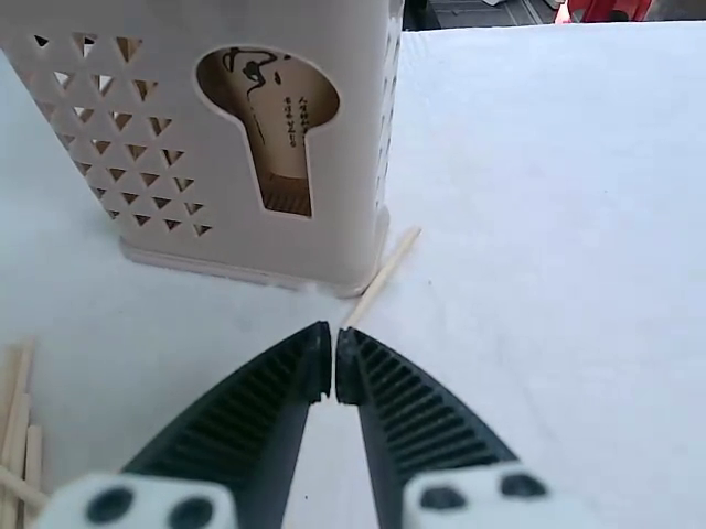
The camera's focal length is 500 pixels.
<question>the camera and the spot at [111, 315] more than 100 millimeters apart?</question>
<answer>Yes</answer>
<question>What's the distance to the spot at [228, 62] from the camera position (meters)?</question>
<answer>0.156 meters</answer>
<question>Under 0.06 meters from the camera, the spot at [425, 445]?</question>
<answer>No</answer>
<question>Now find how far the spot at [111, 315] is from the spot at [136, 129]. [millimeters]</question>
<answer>106 millimeters</answer>
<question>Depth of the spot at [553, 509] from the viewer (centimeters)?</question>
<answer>7.0 centimeters</answer>
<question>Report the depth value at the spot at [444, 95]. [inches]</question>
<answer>14.2 inches</answer>
